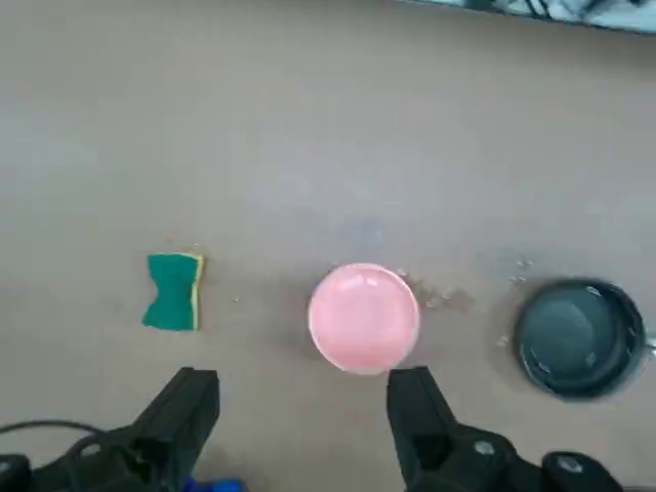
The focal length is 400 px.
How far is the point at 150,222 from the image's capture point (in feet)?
1.774

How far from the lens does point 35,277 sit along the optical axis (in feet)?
1.801

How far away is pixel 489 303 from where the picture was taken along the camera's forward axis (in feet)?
1.758

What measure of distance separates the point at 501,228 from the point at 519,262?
5.3 centimetres

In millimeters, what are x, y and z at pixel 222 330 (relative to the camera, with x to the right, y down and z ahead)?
(-149, 111, 546)

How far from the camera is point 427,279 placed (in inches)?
21.10

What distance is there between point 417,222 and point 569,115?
0.245 meters

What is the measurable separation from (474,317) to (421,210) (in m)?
0.162

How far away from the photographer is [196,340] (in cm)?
54.8

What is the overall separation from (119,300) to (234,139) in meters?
0.274

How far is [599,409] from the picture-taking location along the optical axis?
540mm

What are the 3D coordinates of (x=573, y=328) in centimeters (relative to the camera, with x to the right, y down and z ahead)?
(32.9, 10.6, 53.4)

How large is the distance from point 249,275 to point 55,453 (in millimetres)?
385

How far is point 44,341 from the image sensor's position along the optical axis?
21.81 inches

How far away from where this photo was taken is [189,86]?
530 millimetres

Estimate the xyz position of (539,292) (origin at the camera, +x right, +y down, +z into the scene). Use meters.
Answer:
(0.282, 0.057, 0.534)

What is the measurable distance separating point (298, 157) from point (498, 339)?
36.7 cm

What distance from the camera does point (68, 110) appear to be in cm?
53.6

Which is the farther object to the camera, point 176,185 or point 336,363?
point 176,185

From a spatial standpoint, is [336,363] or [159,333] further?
[159,333]
